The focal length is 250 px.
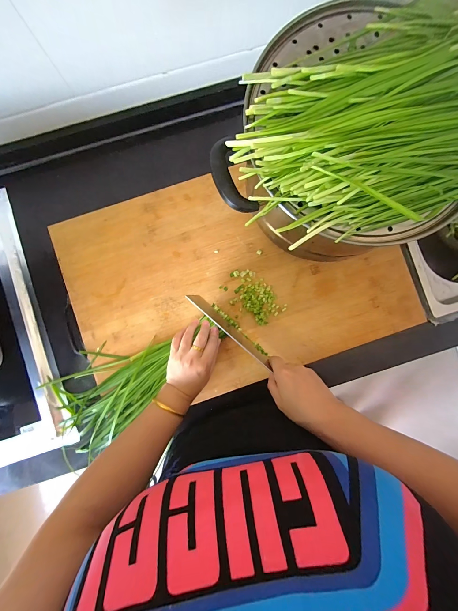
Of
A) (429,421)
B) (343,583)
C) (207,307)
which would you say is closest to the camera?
(343,583)

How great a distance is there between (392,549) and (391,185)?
307 millimetres

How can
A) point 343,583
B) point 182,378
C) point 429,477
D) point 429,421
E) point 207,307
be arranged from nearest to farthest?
1. point 343,583
2. point 429,477
3. point 182,378
4. point 207,307
5. point 429,421

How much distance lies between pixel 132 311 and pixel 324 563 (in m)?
0.405

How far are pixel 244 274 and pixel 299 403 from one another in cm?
23.4

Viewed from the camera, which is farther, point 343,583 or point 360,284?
point 360,284

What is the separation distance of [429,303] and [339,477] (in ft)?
1.410

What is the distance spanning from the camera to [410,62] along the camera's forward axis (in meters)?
0.237

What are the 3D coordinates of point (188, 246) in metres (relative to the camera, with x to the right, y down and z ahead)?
(-0.074, -0.107, 0.453)

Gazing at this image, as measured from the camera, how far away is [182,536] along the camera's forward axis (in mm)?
163

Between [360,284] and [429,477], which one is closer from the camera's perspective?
[429,477]

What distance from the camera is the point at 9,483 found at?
0.452m

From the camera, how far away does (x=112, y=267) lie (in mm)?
453

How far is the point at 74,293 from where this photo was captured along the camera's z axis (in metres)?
0.448

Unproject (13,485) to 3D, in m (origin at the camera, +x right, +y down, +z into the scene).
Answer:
(-0.395, 0.329, 0.455)

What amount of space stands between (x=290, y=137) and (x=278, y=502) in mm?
313

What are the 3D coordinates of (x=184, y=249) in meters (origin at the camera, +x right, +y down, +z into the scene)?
(-0.081, -0.101, 0.452)

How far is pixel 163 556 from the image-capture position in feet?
0.511

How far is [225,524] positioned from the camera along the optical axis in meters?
0.164

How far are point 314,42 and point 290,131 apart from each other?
0.466 feet

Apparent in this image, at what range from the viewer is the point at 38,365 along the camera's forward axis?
446mm

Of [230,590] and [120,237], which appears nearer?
[230,590]

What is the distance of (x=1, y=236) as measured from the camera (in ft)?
1.508
